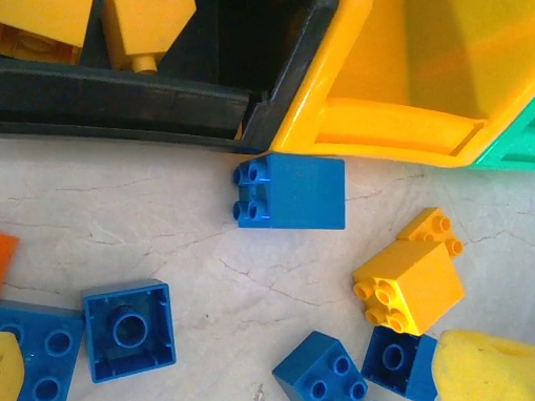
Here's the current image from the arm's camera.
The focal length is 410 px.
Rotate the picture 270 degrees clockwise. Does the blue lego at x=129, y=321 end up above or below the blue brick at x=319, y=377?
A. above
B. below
B
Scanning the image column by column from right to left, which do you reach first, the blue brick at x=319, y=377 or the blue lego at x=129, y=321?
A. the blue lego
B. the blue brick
B
